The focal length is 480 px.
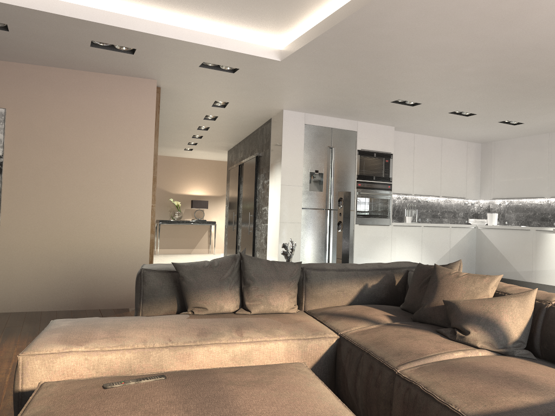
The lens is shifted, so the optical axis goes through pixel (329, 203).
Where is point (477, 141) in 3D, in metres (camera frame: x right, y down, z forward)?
(2.63, -1.11, 8.51)

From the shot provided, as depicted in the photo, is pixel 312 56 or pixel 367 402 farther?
pixel 312 56

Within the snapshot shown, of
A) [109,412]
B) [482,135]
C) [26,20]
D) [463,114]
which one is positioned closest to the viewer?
[109,412]

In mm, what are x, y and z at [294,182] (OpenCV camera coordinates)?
(-488, -282, 6578)

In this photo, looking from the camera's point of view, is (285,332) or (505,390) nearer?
(505,390)

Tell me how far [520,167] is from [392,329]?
246 inches

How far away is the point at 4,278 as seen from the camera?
4724mm

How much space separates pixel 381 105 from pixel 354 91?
736 millimetres

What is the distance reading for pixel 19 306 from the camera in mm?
4764

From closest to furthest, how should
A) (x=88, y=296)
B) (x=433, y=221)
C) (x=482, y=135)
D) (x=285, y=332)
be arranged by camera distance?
(x=285, y=332), (x=88, y=296), (x=482, y=135), (x=433, y=221)

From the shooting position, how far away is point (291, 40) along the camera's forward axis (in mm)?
4463

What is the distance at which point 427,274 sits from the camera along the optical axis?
312 centimetres

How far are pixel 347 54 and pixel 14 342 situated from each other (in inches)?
141

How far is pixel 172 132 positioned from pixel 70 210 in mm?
3923

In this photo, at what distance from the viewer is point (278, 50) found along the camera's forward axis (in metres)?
4.48

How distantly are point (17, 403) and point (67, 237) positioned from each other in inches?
123

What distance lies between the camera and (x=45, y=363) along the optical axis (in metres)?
2.16

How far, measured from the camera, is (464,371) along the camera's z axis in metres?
1.93

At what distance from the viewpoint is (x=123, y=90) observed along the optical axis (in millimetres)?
5143

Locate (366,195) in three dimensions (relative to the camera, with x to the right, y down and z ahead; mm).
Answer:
(544, -112, 7167)

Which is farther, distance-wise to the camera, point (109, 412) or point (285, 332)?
point (285, 332)

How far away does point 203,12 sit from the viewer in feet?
12.8

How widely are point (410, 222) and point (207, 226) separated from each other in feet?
21.7
